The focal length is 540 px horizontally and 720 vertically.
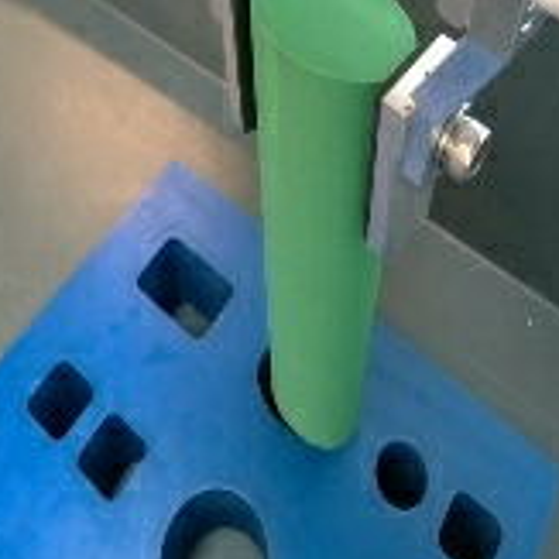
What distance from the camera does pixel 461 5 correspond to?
10.1cm

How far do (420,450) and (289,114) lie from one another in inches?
6.10

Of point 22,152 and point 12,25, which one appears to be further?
point 12,25

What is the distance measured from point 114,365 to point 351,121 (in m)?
0.172

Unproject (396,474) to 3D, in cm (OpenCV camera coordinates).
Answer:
(5.6, 7.0, 25.4)

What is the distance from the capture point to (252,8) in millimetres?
118

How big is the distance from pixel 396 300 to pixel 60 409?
0.192m

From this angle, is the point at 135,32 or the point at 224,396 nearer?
the point at 224,396

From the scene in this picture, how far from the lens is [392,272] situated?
13.10 inches

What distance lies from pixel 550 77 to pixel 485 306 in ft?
0.362

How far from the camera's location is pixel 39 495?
224 millimetres

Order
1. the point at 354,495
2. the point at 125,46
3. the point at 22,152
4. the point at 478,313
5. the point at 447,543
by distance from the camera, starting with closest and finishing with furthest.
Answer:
1. the point at 354,495
2. the point at 447,543
3. the point at 478,313
4. the point at 22,152
5. the point at 125,46

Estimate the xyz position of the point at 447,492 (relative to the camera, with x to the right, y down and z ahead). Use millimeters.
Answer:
(72, 68, 227)

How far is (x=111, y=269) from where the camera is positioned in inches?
10.65

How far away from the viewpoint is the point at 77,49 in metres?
0.413

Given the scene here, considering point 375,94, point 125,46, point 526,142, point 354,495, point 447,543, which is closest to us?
point 375,94

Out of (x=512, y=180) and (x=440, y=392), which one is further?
(x=512, y=180)

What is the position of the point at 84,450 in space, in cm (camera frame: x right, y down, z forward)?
(-8.4, 5.6, 23.4)

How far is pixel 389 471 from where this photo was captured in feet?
0.830

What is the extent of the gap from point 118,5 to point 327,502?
1.135ft

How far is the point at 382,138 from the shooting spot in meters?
0.111

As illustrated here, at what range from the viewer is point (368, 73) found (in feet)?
0.354
